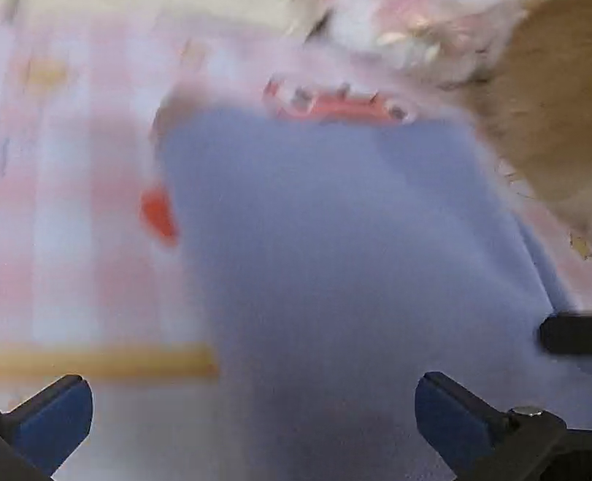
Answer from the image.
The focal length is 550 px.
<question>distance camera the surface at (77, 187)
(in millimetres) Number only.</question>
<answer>240</answer>
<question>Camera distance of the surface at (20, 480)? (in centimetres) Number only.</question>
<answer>7</answer>
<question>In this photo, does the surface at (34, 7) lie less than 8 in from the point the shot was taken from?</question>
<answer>No.</answer>
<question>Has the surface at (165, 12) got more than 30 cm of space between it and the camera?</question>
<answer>Yes.</answer>
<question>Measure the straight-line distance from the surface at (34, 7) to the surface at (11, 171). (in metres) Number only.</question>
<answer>0.16</answer>
